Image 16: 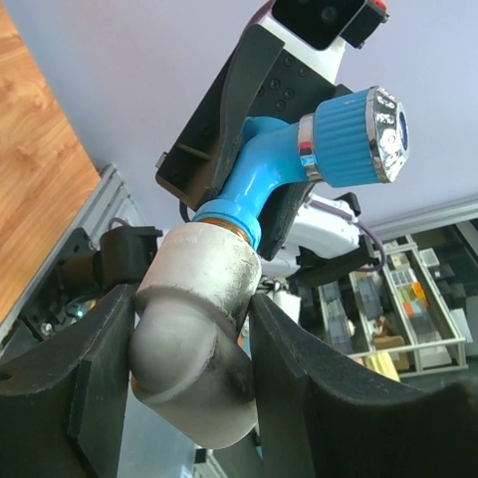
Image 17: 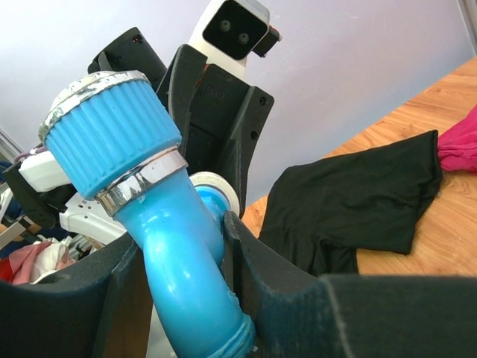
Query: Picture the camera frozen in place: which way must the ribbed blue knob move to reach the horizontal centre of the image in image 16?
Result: left
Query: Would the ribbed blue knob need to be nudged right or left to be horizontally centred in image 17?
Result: right
